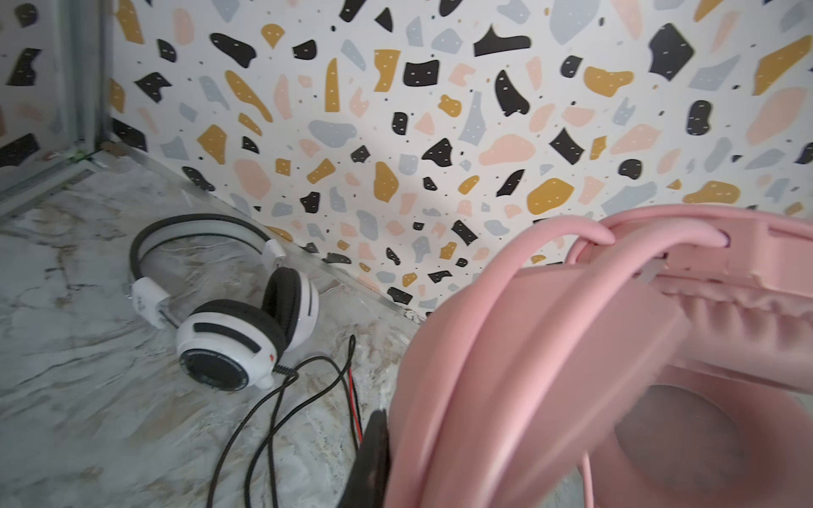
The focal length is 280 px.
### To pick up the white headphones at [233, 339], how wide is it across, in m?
0.159 m

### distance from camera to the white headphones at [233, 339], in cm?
27.4 cm

